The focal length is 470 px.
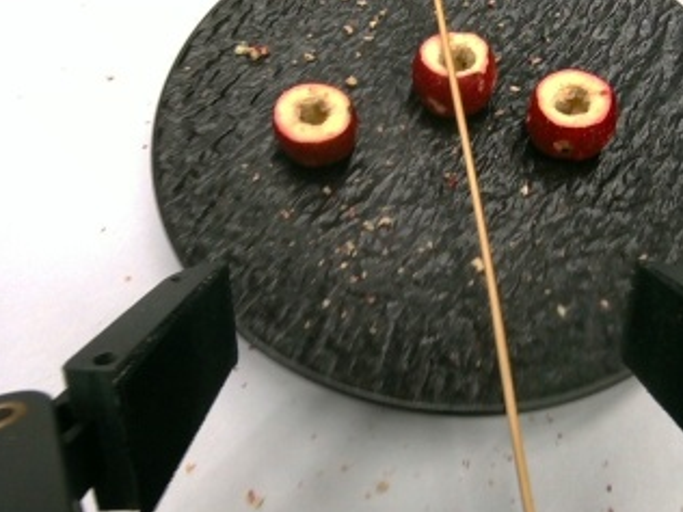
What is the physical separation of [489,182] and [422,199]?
25mm

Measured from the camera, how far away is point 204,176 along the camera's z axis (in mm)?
165

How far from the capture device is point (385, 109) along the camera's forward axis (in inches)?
7.16

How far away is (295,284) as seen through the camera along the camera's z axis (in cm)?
14.9

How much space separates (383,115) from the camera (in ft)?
0.593

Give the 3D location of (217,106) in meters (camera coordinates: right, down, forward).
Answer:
(-0.046, -0.055, 0.178)

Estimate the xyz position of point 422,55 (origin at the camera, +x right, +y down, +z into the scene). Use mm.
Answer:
(29, -72, 167)

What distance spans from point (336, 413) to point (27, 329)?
111 millimetres

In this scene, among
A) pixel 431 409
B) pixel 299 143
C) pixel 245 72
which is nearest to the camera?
pixel 431 409

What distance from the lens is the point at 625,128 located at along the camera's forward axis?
16.5 cm

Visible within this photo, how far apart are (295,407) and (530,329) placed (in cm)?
7.7

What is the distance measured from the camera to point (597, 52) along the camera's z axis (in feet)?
0.586

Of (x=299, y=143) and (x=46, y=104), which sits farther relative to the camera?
(x=46, y=104)

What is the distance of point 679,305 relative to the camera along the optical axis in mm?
76

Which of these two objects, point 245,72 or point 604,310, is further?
point 245,72

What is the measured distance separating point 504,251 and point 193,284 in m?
0.106

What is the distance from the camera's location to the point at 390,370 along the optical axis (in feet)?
0.433

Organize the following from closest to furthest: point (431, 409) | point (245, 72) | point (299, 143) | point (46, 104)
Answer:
point (431, 409)
point (299, 143)
point (245, 72)
point (46, 104)

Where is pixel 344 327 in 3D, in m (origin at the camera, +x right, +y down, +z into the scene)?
(0.001, 0.021, 0.141)

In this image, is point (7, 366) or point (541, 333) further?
point (7, 366)

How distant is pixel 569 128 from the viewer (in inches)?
5.88

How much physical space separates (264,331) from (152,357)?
6.8 cm

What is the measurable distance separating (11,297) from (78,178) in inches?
1.98
